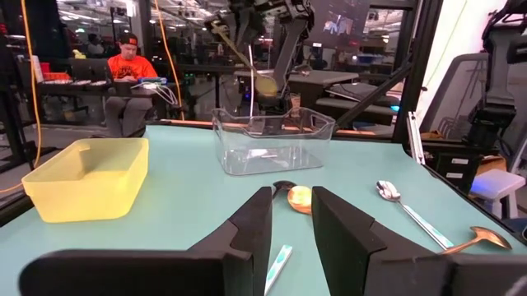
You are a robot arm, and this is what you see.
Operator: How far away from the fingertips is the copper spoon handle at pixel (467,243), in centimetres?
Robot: 37.2 centimetres
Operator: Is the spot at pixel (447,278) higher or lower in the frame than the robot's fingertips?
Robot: lower
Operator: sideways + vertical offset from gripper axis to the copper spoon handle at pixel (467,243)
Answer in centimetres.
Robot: right: 25.9 centimetres / down: 18.2 centimetres
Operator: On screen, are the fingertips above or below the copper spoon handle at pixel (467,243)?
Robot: above
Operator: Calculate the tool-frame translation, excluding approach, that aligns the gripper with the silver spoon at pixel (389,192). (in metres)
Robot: right: 0.212 metres / down: 0.180 metres
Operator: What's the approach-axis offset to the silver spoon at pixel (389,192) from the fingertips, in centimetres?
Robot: 33.1 centimetres
